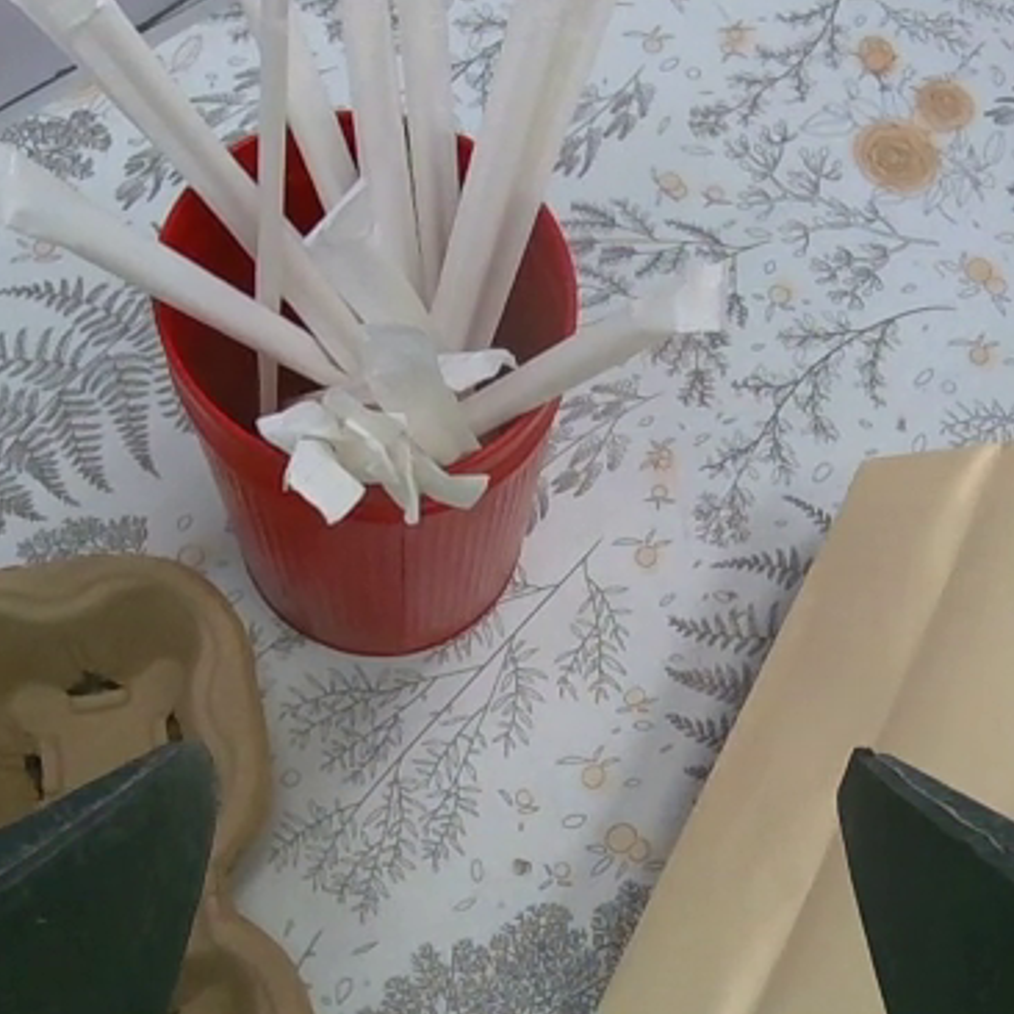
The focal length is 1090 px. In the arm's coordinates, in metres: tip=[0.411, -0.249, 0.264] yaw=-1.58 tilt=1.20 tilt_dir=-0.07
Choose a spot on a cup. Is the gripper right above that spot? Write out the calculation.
Cup: pixel (378, 585)
Going straight down, the gripper lands at: (443, 916)
Gap right in the image ~ -0.026 m
Gap up in the image ~ 0.090 m
Image right, in the arm's axes = (cos(yaw), sin(yaw)) = (cos(-1.58), sin(-1.58)) = (-0.009, -1.000)
Image up, in the arm's axes = (-sin(yaw), cos(yaw)) = (1.000, -0.009)
Move = gap right * image right + gap up * image up = -0.026 * (-0.009, -1.000) + 0.090 * (1.000, -0.009) = (0.090, 0.025) m
Goal = tip + move = (0.411, -0.249) + (0.090, 0.025) = (0.501, -0.224) m
Length of the move = sqrt(0.090**2 + 0.025**2) = 0.093 m
Lined up (within 0.02 m)? 0.093 >= 0.02, so no
